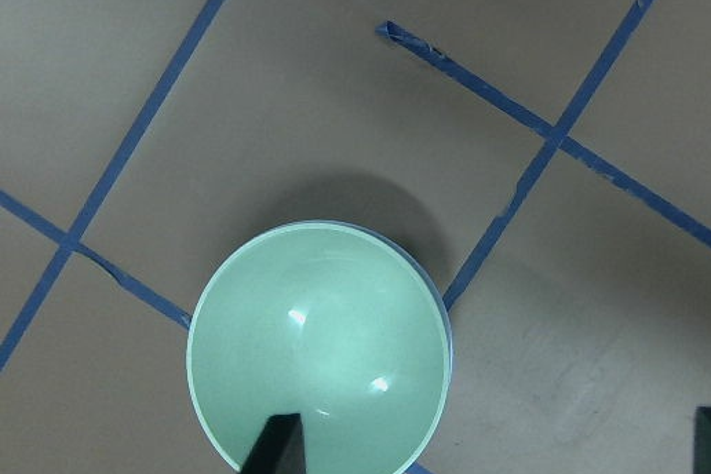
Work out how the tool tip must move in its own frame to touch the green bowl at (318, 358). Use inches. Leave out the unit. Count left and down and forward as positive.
3.8, 3.1, 9.9
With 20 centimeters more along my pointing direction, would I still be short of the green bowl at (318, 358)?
yes
